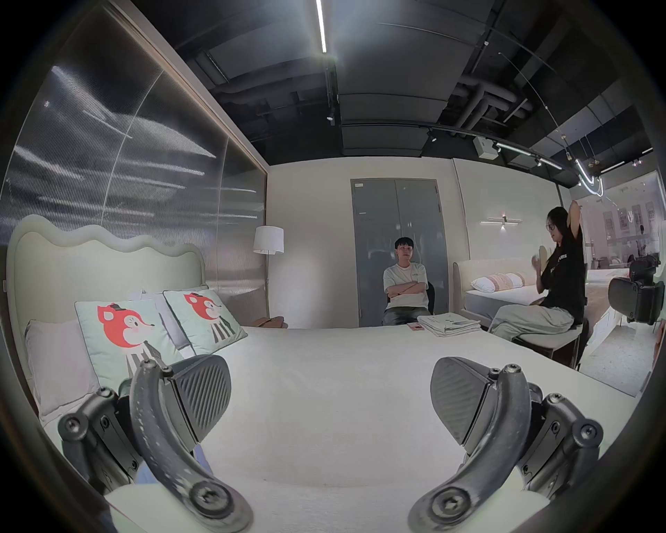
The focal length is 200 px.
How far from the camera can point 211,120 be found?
1.427 m

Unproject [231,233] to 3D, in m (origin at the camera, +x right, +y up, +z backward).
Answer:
(-1.154, 0.376, -2.015)

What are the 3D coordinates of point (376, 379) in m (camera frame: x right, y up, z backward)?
(0.150, -0.392, -0.599)

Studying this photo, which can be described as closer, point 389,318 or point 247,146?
point 389,318

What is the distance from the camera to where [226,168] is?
185.7 cm

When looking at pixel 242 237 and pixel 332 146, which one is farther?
pixel 332 146

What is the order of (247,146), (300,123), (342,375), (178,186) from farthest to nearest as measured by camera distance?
(300,123)
(247,146)
(178,186)
(342,375)

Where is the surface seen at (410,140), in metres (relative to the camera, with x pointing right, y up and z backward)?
(1.156, 1.889, -2.431)

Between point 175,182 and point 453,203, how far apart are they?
362.8 centimetres

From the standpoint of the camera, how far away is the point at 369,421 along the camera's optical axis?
1.284 ft

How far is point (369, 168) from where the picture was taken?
2.891 m

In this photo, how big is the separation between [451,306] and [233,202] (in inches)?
134.16

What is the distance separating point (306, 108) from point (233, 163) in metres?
1.756

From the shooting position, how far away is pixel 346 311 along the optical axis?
2.845 m

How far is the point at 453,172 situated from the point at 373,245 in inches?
78.96

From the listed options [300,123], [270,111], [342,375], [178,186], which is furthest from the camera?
[300,123]

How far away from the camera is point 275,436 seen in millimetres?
337

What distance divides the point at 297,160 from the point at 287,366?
10.465 feet

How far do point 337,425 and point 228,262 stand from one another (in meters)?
1.984

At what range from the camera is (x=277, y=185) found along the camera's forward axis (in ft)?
9.882

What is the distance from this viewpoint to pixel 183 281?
3.789ft

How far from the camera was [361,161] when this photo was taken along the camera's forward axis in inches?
114.29

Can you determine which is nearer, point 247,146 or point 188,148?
point 188,148
